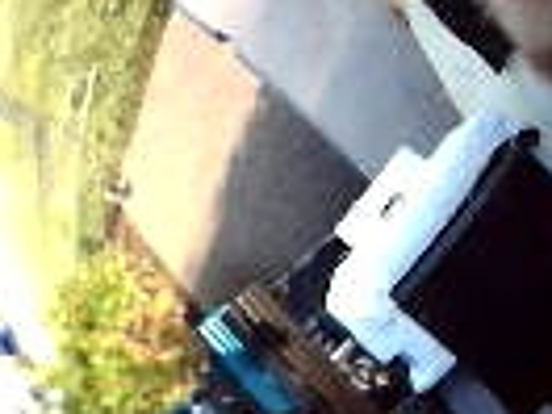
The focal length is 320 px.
> What is the Euclidean distance between the spot at (378, 152) and the spot at (244, 307)? Give it in metres. Just the number.
0.26
> What is the Euclidean distance between the spot at (294, 27) and the spot at (152, 378)? Give it in metres. Just the number.
1.97
> What is the Euclidean distance between the spot at (169, 198) and the spot at (106, 85)? Give it in metres. Just the number.
0.77
